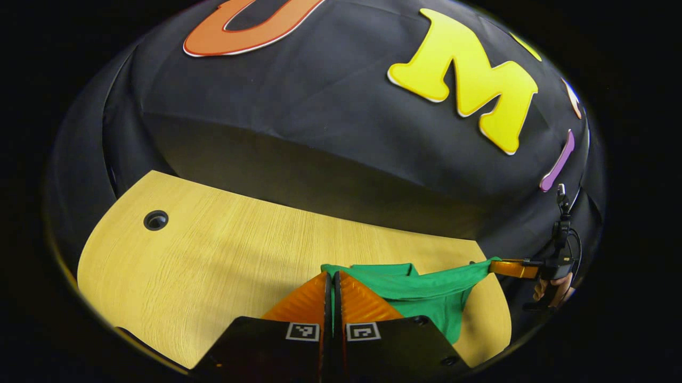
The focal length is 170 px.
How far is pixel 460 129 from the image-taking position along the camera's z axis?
0.819ft

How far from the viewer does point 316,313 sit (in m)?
0.069

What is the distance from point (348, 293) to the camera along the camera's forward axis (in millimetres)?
94

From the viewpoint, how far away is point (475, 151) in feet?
0.898

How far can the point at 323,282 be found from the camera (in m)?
0.109

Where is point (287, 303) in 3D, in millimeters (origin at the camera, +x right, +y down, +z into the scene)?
(-30, 73, 77)

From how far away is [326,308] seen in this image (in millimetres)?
75

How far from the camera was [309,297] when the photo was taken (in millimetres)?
87

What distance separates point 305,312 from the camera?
69 mm

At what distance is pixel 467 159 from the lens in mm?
286
